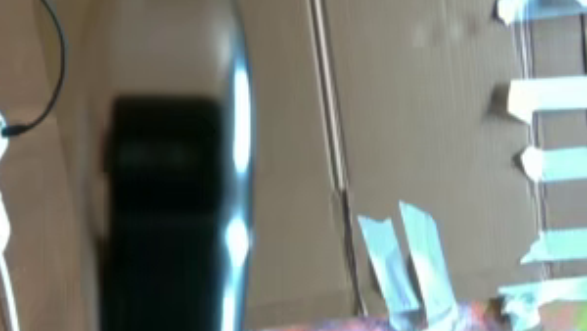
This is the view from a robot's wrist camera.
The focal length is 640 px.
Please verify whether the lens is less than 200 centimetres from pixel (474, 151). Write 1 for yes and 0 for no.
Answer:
1
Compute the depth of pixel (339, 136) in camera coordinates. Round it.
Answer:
106 centimetres
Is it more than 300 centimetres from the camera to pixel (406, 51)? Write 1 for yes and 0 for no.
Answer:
0
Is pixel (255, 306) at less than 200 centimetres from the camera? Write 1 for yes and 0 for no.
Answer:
1
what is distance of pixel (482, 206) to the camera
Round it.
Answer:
112 centimetres
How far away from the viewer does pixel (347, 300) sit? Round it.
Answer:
112 centimetres
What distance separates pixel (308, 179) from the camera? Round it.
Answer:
107 centimetres
